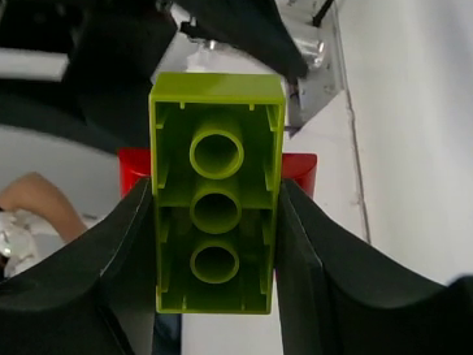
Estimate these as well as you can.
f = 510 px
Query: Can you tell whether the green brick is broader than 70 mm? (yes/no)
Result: no
